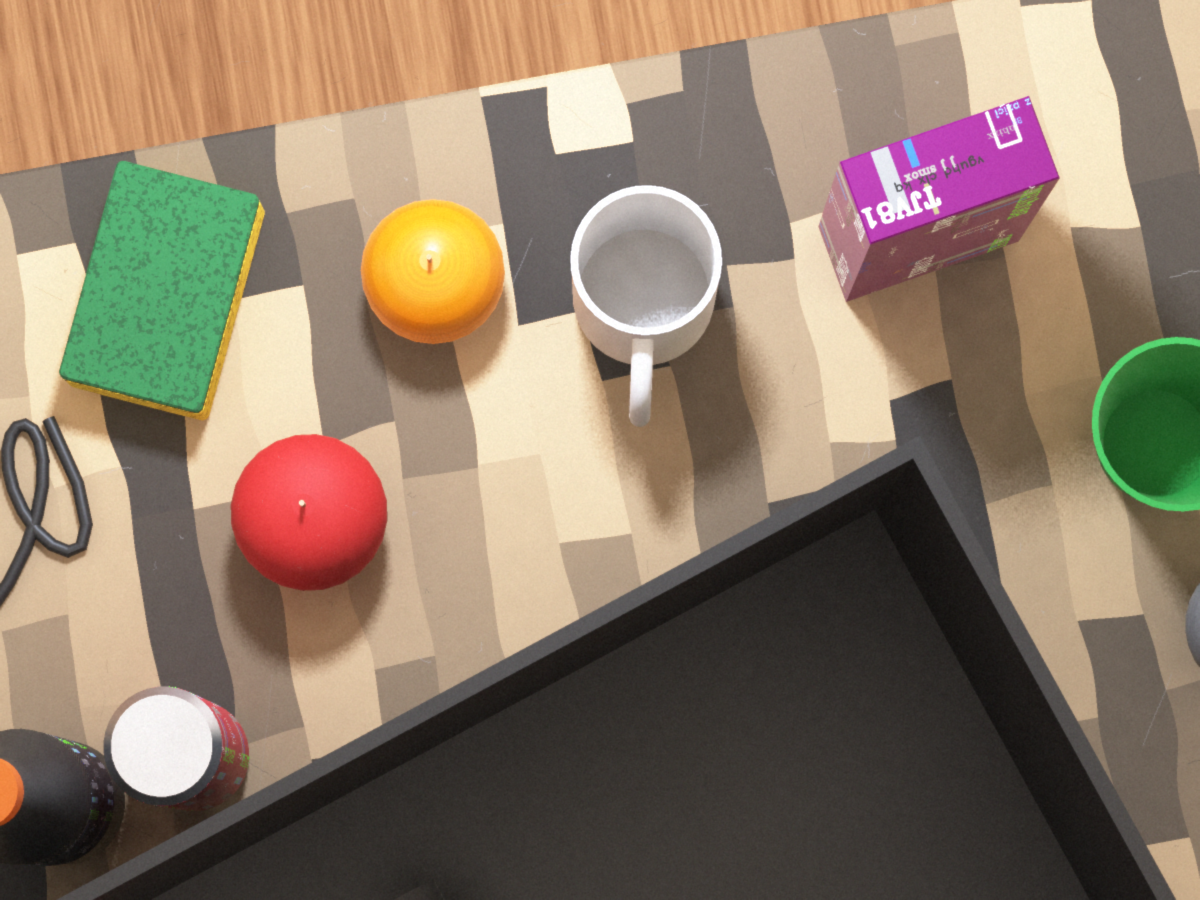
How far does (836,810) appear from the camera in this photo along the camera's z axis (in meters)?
1.747

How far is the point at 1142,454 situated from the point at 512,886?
1.209 feet

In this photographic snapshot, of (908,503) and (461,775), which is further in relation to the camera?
(461,775)

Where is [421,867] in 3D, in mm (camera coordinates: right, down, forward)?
(-85, 200, 1744)

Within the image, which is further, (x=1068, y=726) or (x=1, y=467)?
(x=1, y=467)

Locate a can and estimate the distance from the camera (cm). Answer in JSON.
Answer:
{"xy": [175, 750], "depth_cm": 162.0}

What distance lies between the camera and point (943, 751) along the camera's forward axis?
1750 millimetres

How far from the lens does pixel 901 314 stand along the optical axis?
1.778m

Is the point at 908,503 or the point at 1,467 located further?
the point at 1,467

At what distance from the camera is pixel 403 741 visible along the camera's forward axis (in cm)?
159.1

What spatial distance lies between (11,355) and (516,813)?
1.088ft

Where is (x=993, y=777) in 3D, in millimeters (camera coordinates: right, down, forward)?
(189, 157, 1749)

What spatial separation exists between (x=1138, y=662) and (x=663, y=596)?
0.304 m

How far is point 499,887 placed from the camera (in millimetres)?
1743

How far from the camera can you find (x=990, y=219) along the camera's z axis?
167.2cm

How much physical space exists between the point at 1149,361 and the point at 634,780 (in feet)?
1.036

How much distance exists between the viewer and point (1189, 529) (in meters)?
1.766

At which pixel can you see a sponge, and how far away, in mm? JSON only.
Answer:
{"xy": [162, 290], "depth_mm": 1745}

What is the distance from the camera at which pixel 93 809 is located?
164.4cm
